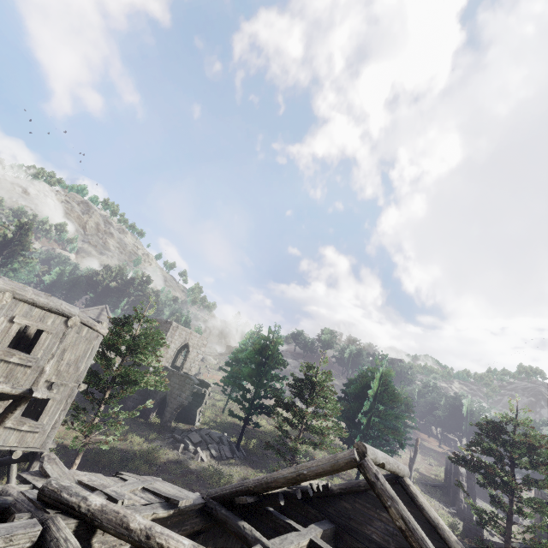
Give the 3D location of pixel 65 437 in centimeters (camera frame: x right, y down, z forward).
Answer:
(-1497, 1177, 1967)

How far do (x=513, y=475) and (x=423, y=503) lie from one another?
44.3 feet

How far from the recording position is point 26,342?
13.2 meters

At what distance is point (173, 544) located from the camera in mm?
5641

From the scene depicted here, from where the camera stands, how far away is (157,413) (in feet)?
96.6

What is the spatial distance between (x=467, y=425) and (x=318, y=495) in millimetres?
61394

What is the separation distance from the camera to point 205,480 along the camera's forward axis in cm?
1794

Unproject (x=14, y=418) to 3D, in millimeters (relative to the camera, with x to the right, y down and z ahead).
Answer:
(-10554, 5879, 11164)

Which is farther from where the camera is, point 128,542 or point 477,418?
point 477,418

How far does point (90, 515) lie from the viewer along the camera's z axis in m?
5.72

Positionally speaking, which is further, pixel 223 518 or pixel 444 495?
pixel 444 495

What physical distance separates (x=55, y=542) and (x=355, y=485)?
9.93 meters

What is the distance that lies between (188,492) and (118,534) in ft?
12.2

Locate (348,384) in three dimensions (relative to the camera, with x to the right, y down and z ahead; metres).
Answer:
(8.54, 12.79, 31.59)

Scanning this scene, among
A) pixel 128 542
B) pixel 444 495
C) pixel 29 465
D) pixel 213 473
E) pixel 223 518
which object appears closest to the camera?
pixel 128 542

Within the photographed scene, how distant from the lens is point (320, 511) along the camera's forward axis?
435 inches

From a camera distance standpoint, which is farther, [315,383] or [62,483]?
[315,383]

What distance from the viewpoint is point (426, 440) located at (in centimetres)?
6394

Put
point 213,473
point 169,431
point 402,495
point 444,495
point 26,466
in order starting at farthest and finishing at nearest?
point 444,495 → point 169,431 → point 213,473 → point 26,466 → point 402,495

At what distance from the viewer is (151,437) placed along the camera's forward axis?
22.9 metres

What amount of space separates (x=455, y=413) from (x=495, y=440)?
4925 cm

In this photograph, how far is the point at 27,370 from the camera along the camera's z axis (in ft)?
32.0

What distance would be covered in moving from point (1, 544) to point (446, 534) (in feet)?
39.0
